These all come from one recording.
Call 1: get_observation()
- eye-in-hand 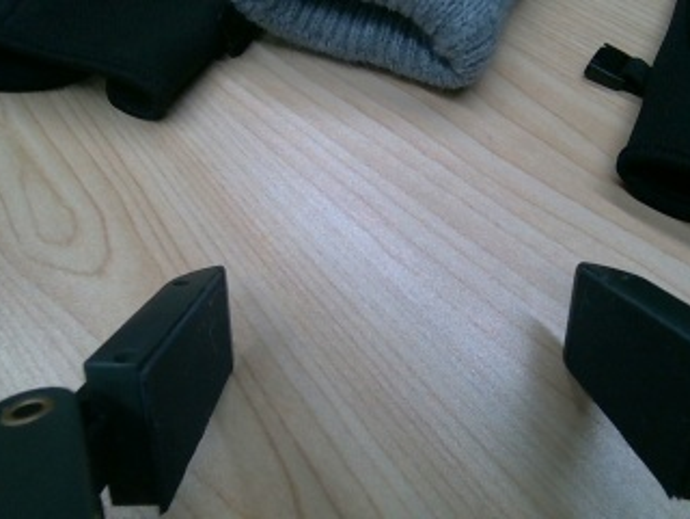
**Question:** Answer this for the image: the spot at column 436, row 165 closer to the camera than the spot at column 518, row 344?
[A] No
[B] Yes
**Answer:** A

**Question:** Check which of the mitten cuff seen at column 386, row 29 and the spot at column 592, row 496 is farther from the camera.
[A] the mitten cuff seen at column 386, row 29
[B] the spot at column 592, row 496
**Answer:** A

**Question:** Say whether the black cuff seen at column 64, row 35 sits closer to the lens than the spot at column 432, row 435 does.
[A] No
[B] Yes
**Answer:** A

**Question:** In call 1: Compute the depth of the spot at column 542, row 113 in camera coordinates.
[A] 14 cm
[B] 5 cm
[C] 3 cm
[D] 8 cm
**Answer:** A

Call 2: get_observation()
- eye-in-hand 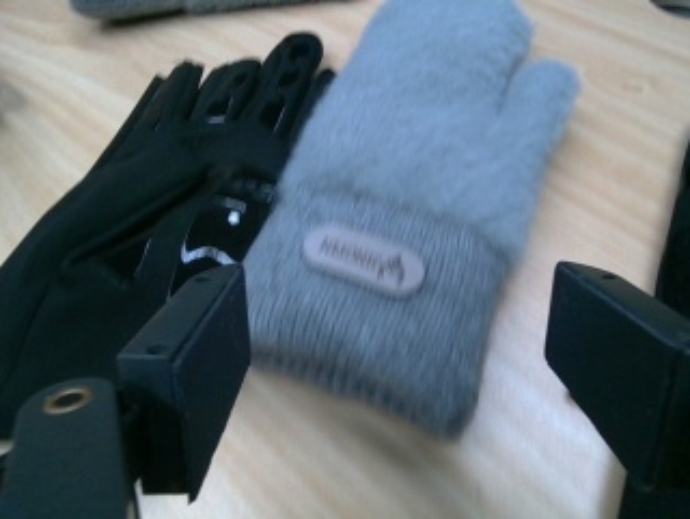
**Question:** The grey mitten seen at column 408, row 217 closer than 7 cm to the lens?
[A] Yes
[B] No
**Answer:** B

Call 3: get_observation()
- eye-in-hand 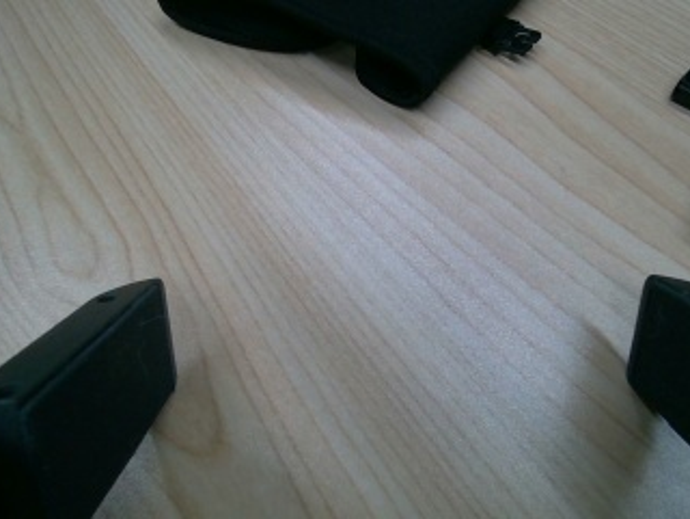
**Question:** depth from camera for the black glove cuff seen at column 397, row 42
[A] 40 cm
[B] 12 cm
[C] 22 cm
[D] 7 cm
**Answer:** B

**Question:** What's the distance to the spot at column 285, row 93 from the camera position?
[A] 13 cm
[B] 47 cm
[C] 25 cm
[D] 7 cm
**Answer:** A

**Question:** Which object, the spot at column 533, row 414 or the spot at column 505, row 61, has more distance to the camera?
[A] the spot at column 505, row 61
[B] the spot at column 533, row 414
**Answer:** A

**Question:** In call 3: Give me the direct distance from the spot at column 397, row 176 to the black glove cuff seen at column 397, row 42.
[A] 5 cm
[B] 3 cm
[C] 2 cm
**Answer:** B

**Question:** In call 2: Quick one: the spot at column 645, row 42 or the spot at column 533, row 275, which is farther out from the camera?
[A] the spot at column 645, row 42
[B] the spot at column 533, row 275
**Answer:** A

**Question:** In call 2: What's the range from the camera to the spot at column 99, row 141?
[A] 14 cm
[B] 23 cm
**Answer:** B

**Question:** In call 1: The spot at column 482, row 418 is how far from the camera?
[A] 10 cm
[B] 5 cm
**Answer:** A

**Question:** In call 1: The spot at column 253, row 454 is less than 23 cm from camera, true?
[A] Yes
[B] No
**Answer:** A

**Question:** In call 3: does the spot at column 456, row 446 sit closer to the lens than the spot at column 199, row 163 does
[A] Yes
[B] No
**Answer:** A

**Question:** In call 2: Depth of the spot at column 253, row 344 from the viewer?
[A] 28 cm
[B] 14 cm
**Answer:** B

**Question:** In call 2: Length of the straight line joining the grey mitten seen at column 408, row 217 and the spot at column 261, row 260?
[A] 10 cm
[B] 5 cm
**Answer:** B

